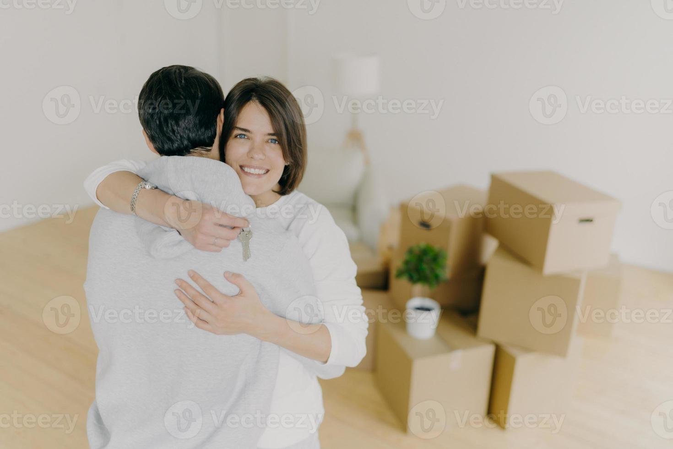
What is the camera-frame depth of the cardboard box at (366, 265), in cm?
258.8
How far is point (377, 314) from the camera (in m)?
2.326
